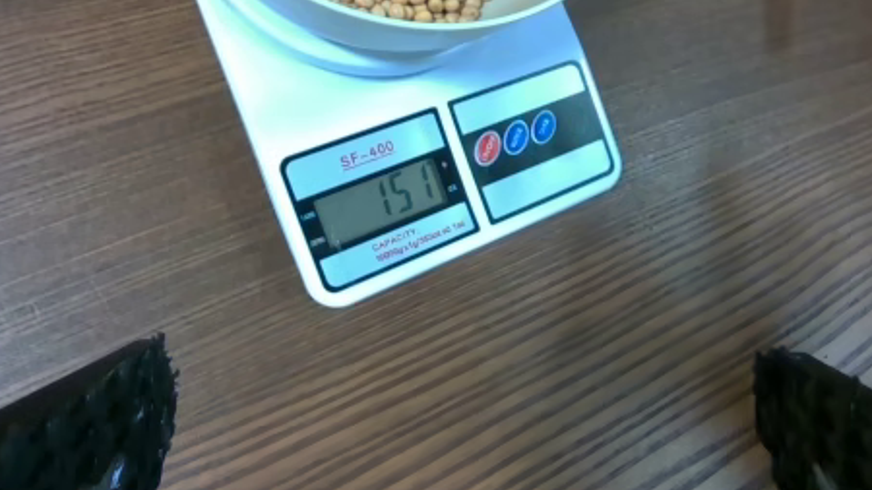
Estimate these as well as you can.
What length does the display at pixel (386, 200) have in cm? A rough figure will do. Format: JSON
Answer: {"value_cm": 5}
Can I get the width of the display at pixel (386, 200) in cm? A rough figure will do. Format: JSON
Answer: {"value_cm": 2}
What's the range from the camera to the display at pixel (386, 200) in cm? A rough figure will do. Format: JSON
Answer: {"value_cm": 26}
